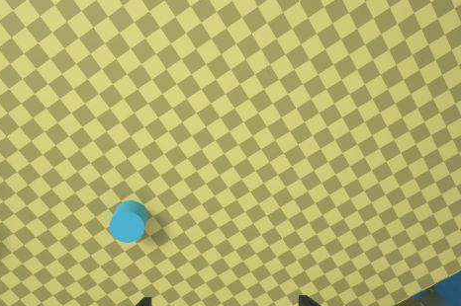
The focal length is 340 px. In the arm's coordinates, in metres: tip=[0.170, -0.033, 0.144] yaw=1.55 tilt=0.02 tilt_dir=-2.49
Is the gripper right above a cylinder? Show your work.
Cylinder: at (129, 221)
Spot straight below the gripper: (212, 174)
Offset right in the image ≈ -0.077 m
Offset up in the image ≈ -0.038 m
Image right, in the arm's axes = (cos(yaw), sin(yaw)) = (cos(1.55), sin(1.55)) = (0.021, 1.000)
Image up, in the arm's axes = (-sin(yaw), cos(yaw)) = (-1.000, 0.021)
Move = offset right · image right + offset up · image up = -0.077 · (0.021, 1.000) + (-0.038) · (-1.000, 0.021) = (0.036, -0.078) m
Target = tip + move = (0.170, -0.033) + (0.036, -0.078) = (0.206, -0.111) m
Length of the move = √(0.036² + (-0.078)²) = 0.086 m
Lined up (within 0.02 m)? 0.086 ≥ 0.02, so no
